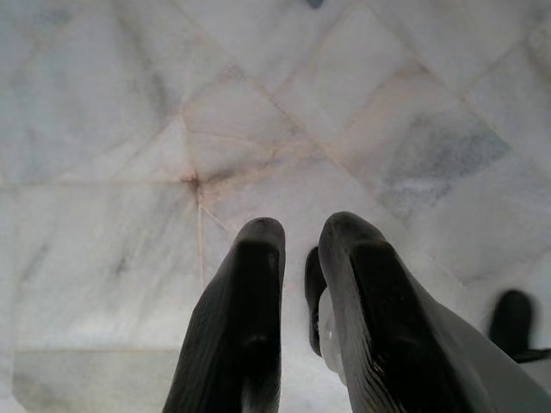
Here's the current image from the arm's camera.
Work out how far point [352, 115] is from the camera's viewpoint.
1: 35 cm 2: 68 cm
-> 2: 68 cm
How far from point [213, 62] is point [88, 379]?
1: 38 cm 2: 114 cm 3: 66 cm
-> 3: 66 cm
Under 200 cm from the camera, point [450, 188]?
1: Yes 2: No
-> 1: Yes
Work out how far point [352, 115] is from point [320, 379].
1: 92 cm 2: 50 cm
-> 2: 50 cm
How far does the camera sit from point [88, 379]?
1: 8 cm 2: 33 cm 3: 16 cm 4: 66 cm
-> 4: 66 cm
